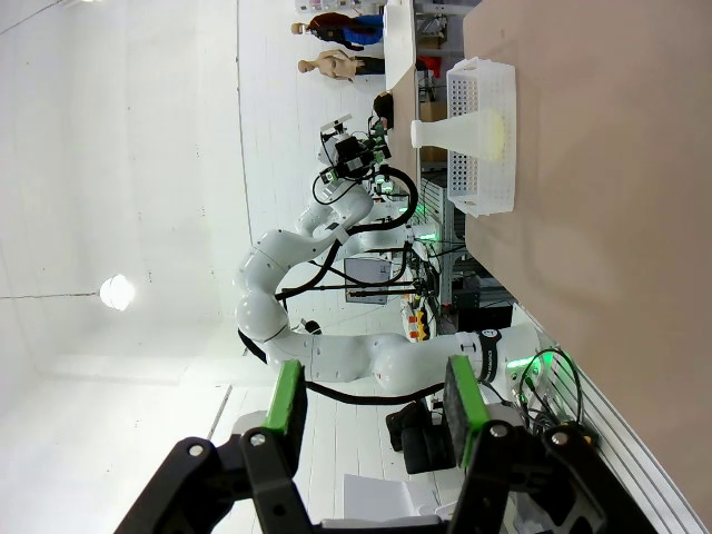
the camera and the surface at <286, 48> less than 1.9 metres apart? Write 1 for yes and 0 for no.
0

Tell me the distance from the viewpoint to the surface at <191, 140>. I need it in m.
3.92 metres

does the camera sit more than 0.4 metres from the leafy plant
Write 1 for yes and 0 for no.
I can't find the leafy plant in this picture.

